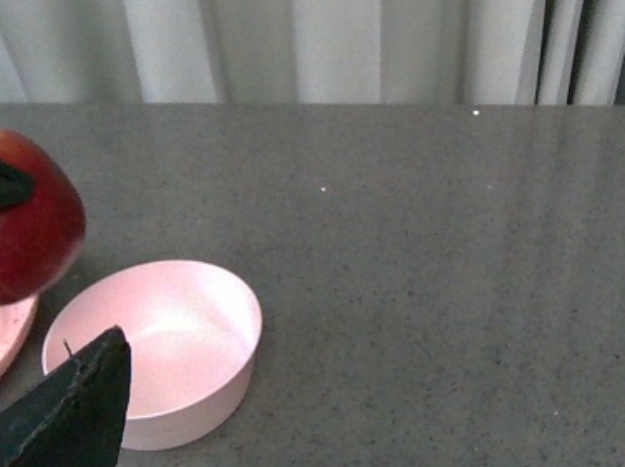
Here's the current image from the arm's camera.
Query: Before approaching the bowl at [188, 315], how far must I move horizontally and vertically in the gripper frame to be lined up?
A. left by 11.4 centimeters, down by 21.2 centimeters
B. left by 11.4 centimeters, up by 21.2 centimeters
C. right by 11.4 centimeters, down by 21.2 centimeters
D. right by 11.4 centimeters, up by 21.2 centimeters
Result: A
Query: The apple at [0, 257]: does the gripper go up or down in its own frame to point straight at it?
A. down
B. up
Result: A
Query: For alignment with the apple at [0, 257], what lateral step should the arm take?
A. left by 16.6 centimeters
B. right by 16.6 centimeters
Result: A
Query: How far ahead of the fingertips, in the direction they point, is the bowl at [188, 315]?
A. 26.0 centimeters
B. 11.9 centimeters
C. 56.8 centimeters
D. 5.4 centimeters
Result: A
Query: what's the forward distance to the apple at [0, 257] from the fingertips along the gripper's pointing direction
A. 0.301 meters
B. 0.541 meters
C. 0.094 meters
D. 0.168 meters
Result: D
